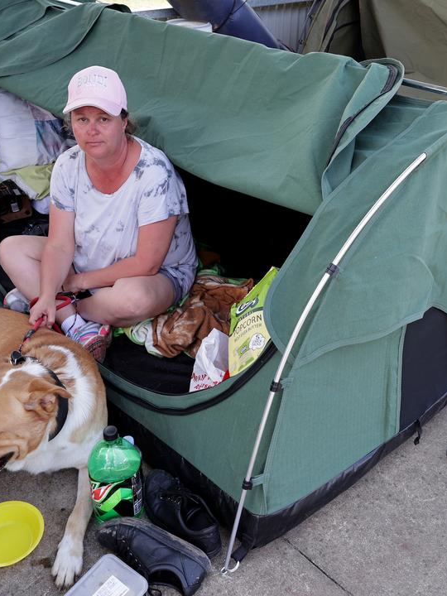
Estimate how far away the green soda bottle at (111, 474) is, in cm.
204.5
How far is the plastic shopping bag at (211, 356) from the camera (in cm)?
229.3
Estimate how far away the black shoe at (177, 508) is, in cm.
205.3
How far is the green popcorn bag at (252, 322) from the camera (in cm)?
213.3
